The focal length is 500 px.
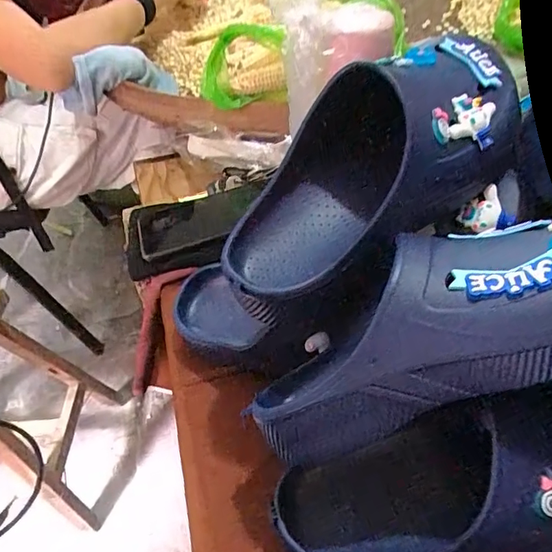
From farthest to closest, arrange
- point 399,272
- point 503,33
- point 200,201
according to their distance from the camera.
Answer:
point 503,33 → point 200,201 → point 399,272

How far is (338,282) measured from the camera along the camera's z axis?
1.381 feet

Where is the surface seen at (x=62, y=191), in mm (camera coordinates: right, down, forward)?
(-448, -177, 1048)

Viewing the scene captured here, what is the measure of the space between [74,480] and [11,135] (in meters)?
0.750

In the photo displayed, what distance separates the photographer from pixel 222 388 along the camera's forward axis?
0.470 m

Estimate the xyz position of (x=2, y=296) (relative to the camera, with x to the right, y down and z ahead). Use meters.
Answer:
(-0.449, 0.033, 0.819)

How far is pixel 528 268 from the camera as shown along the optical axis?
269 millimetres

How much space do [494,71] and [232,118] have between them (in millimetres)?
333

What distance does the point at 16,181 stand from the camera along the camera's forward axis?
1008 millimetres

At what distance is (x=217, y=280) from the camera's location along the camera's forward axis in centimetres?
50.0

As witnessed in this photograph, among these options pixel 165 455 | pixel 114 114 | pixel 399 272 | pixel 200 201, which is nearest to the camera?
pixel 399 272

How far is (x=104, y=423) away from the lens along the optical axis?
3.997 ft

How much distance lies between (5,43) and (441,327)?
817 millimetres

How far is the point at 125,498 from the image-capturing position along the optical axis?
1.054 m

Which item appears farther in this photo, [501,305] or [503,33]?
[503,33]

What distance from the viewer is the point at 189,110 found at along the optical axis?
667 millimetres

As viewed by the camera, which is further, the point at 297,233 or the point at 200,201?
the point at 200,201

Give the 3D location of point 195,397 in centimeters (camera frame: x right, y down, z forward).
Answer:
(-7.5, 11.4, 46.7)

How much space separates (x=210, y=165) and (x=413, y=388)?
492 mm

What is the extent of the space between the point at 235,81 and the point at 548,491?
21.22 inches

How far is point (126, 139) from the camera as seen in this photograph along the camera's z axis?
1052 millimetres

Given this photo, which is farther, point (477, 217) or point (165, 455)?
point (165, 455)

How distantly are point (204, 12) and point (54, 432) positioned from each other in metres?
0.886
